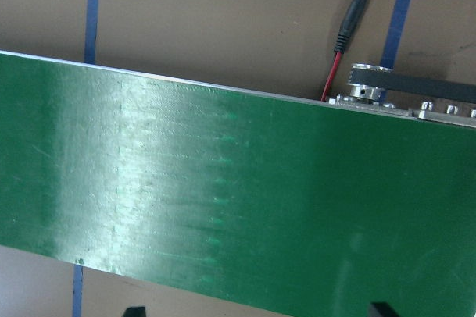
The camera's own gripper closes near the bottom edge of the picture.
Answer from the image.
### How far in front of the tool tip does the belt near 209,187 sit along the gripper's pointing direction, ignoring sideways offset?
~0.095 meters

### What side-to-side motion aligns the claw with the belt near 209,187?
left: 0.025 meters

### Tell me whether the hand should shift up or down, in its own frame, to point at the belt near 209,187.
up

